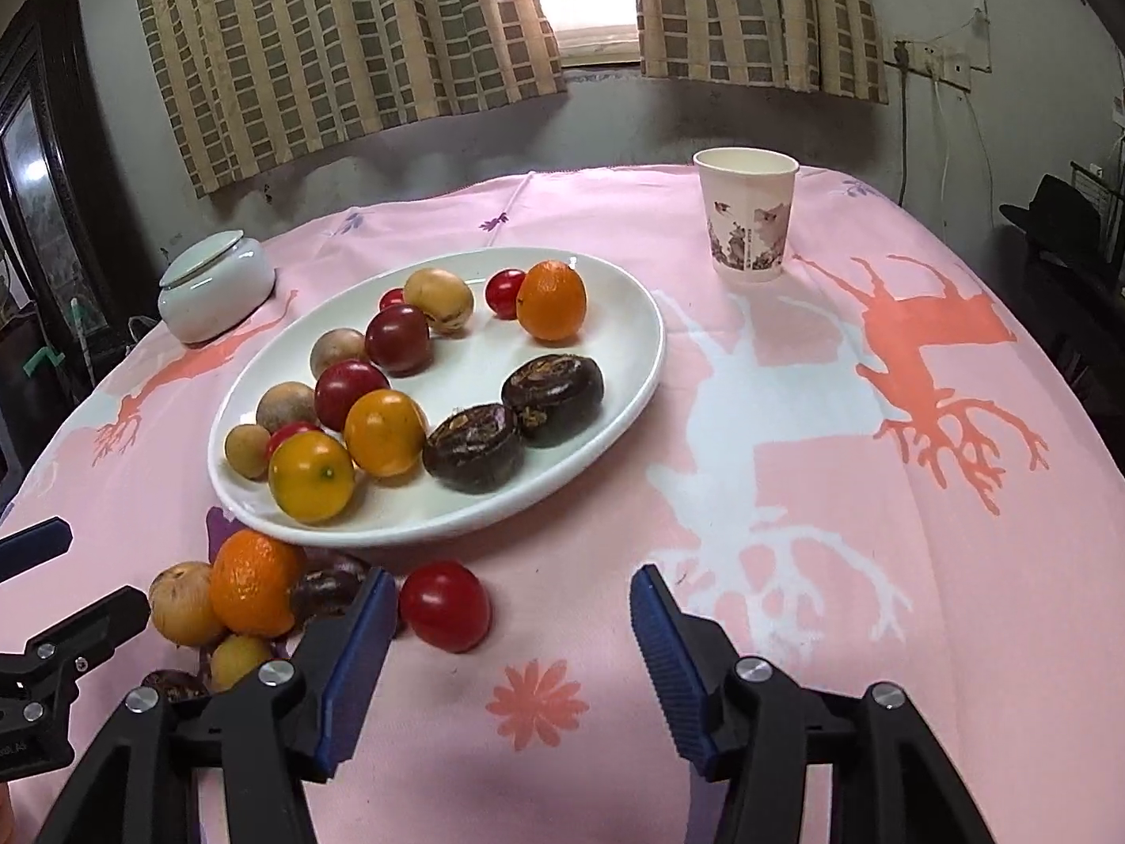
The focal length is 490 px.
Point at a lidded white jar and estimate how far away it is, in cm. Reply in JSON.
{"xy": [215, 284], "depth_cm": 39.7}
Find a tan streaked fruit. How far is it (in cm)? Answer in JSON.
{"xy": [184, 603], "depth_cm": 16.5}
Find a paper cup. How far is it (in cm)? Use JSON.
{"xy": [745, 213], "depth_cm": 25.6}
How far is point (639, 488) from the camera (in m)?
0.200
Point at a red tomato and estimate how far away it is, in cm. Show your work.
Position in the image: (445, 606)
Opposite edges: (410, 572), (483, 640)
Apparent span = √((483 - 410)² + (640 - 572)²) = 100 px
True span ≈ 3.4 cm
Depth = focal length × true span / apparent span = 490 × 3.4 / 100 = 16.7 cm
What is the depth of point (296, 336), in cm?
31.4
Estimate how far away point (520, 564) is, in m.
0.187
